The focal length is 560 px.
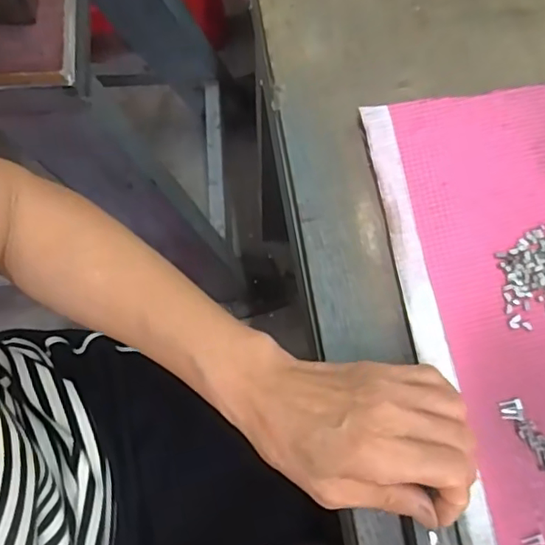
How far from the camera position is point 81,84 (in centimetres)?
49.4

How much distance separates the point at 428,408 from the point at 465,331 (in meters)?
0.08

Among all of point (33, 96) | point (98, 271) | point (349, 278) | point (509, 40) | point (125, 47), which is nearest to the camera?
point (98, 271)

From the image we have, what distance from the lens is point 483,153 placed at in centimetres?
38.9

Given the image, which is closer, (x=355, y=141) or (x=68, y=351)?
(x=355, y=141)

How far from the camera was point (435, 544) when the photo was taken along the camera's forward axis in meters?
0.32

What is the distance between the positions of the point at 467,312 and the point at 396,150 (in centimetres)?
12.0

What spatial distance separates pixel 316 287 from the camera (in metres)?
0.38

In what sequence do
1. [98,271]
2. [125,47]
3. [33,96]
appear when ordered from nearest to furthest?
[98,271]
[33,96]
[125,47]

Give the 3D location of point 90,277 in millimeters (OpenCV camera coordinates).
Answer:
(-109, 3, 334)

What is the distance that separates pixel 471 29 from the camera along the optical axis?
42.6 centimetres

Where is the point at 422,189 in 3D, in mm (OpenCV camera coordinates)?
(104, -57, 384)

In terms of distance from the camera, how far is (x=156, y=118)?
1.17m

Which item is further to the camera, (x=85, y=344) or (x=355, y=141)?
(x=85, y=344)

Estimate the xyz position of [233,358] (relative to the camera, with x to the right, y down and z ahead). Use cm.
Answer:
(-2.3, 4.9, 32.5)

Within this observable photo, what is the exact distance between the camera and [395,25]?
42.1 centimetres

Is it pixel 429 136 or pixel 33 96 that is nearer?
pixel 429 136

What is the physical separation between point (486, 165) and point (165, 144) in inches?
36.47

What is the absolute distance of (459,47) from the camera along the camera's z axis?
422 millimetres

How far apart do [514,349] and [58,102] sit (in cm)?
42.1

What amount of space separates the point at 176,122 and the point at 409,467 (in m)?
1.03

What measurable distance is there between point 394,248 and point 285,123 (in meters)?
0.12

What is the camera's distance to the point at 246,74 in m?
1.12
